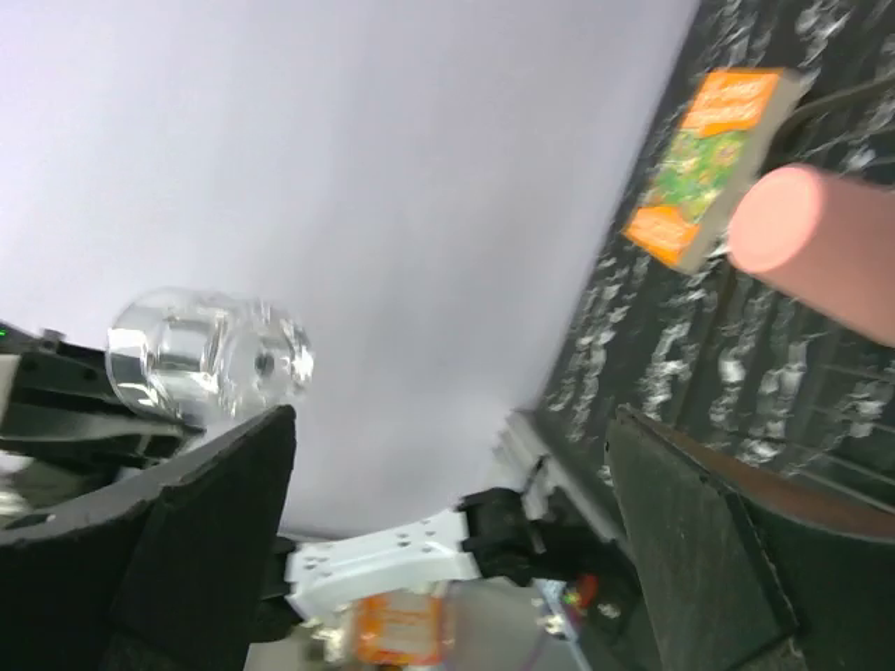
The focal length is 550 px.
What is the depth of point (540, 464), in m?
0.761
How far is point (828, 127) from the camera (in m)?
0.470
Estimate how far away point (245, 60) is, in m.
0.675
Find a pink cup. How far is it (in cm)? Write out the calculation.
Pixel: (813, 231)
Edges: (803, 301), (862, 184)
Apparent size = sqrt((862 - 803)**2 + (301 - 184)**2) = 131 px
Physical size ~ 6.8 cm
Distance = focal length * physical size / apparent size = 550 * 6.8 / 131 = 28.5 cm
